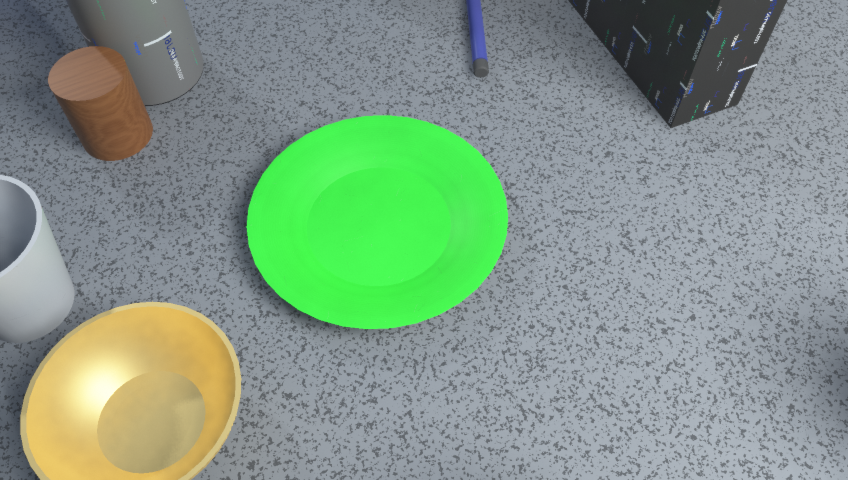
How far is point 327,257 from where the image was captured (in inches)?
19.93

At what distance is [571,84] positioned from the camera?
1.954ft

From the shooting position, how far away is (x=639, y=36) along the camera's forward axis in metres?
0.567

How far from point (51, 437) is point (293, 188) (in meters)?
0.209

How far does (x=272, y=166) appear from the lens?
0.531m

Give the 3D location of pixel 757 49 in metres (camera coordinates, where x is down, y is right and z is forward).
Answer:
(-0.130, 0.227, 0.534)

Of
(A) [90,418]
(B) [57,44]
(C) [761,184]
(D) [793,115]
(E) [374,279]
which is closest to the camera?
(A) [90,418]

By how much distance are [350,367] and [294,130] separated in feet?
0.635

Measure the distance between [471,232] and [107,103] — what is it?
0.830ft

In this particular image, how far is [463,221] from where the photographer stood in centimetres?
51.7

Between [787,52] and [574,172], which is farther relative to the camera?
[787,52]

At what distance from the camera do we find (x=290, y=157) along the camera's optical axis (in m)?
0.537

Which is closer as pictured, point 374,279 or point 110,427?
point 110,427

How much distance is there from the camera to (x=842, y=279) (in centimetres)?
50.1

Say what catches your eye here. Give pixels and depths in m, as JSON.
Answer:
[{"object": "plate", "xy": [377, 222], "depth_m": 0.521}, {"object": "bowl", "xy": [132, 397], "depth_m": 0.454}]

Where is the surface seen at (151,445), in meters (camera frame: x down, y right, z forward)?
(0.115, -0.152, 0.438)

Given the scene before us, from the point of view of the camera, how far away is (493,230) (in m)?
0.504
